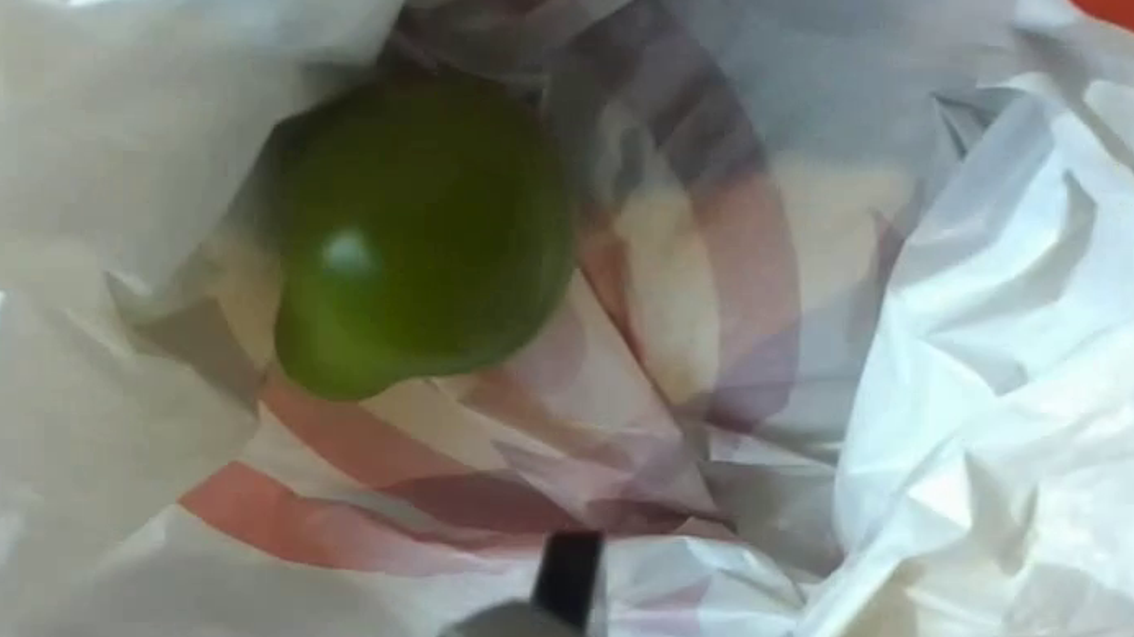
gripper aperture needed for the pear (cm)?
6.8 centimetres

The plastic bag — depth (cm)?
26.9 centimetres

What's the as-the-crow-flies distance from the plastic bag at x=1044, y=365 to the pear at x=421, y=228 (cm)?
13.9 centimetres

